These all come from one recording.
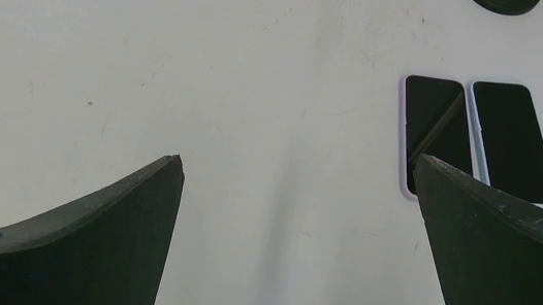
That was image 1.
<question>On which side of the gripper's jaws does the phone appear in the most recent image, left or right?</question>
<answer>Right.</answer>
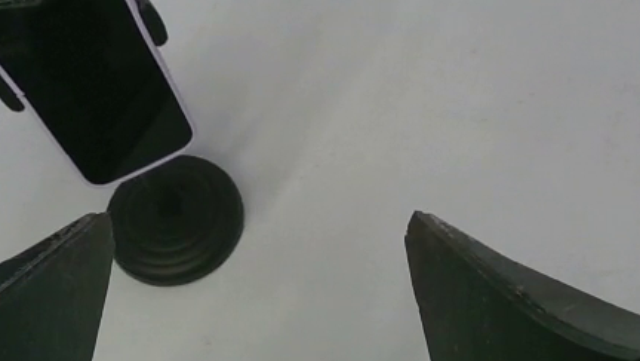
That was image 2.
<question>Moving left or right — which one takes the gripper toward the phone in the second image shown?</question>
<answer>Left.</answer>
